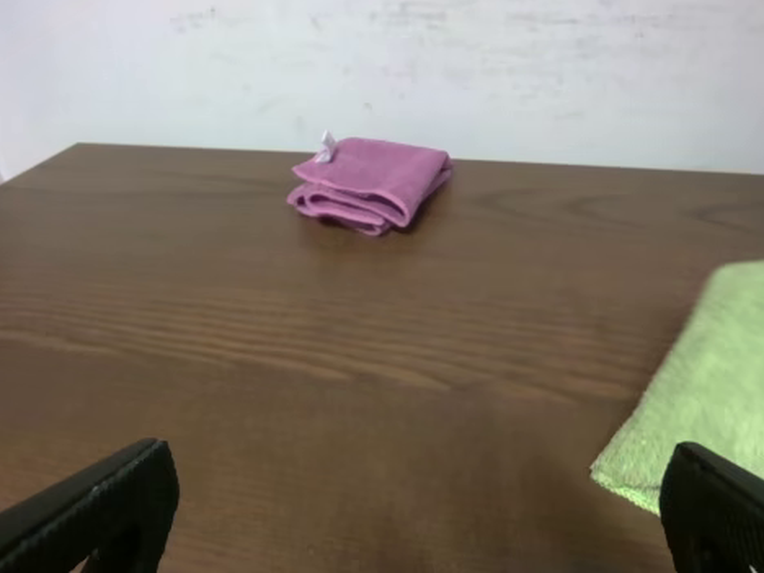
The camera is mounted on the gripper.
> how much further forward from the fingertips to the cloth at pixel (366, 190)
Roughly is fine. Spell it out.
Thirty-seven centimetres
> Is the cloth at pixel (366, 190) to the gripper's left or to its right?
Left
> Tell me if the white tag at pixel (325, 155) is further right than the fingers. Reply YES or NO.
NO
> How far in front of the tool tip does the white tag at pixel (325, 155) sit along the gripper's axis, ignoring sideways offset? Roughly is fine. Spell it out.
Forty-three centimetres
